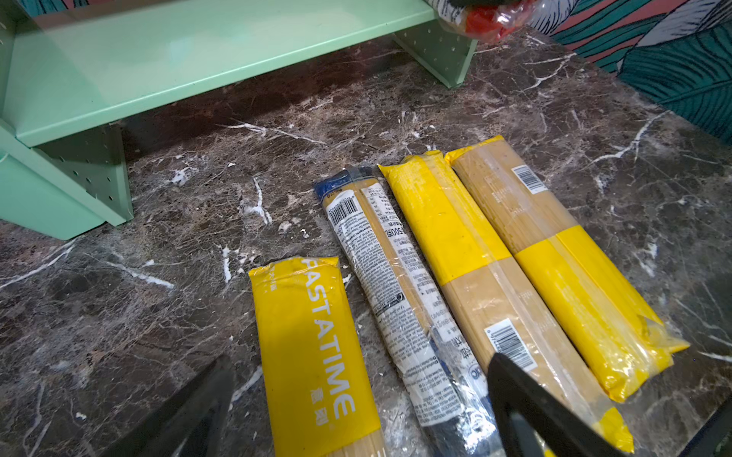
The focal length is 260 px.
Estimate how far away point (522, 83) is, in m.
0.441
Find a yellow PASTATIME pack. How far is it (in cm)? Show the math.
Position in the image: (312, 347)
Edge pixels: (262, 367), (361, 353)
Size in pixels = √((361 − 262)² + (367 − 353)²) = 100 px
Actual size ≈ 8.3 cm
Distance = focal length × actual size / size in pixels = 260 × 8.3 / 100 = 21.6 cm
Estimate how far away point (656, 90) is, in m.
0.468
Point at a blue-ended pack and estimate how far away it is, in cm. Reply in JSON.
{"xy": [400, 285], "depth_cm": 23.3}
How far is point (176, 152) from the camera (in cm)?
35.4
